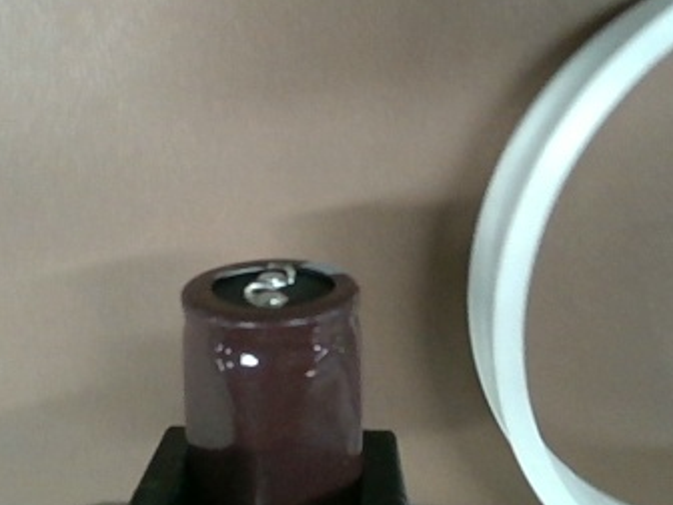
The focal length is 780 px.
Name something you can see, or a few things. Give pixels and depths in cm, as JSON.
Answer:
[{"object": "dark capacitor", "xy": [273, 449], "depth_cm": 12.4}]

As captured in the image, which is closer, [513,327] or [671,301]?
[513,327]

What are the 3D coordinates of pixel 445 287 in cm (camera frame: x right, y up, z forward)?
(2.7, -0.9, 19.7)

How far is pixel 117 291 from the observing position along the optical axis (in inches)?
7.57

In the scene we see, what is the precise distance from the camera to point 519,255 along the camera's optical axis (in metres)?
0.169

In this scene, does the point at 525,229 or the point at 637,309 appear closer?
the point at 525,229

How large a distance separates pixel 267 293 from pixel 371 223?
0.216 ft

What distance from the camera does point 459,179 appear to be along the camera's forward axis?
189 millimetres

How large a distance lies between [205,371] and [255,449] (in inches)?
0.58

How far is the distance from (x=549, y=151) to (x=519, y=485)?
0.099m

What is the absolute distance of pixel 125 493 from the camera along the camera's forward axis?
209mm

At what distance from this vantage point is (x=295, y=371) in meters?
0.121

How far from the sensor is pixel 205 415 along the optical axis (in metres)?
0.127

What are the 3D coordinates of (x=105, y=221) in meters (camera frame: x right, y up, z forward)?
(-0.056, 0.008, 0.187)

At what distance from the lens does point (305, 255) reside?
0.192m

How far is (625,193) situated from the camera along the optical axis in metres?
0.192

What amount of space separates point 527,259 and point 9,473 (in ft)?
0.472

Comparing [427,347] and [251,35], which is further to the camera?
[427,347]
